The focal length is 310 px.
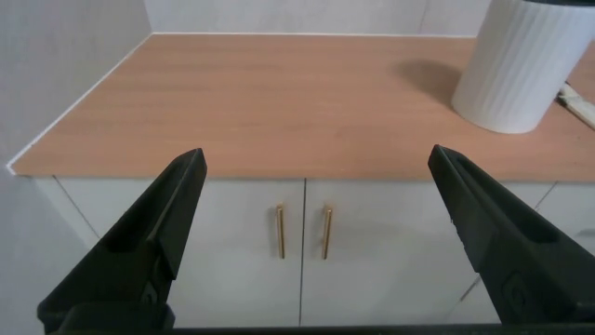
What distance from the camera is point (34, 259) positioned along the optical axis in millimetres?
482

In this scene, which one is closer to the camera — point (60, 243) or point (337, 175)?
point (337, 175)

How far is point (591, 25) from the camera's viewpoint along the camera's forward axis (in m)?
0.391

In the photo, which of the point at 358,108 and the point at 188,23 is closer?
the point at 358,108

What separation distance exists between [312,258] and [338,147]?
27.9cm

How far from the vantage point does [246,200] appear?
1.541 feet

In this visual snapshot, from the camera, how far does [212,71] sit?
2.135 feet

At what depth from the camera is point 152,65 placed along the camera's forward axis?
0.677 meters

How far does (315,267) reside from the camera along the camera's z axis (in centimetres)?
65.5

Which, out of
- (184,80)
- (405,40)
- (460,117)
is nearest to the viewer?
(460,117)

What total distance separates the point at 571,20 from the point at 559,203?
269 millimetres

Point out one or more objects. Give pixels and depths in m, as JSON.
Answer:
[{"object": "knife holder", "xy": [525, 64], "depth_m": 0.440}]

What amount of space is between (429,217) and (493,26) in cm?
31.8

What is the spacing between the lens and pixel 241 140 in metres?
0.465

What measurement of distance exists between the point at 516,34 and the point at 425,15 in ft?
1.495

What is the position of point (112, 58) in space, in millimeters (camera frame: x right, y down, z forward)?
(-399, -244, 663)

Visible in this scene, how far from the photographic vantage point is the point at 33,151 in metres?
0.462

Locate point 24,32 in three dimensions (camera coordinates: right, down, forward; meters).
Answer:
(-0.409, -0.208, 0.458)
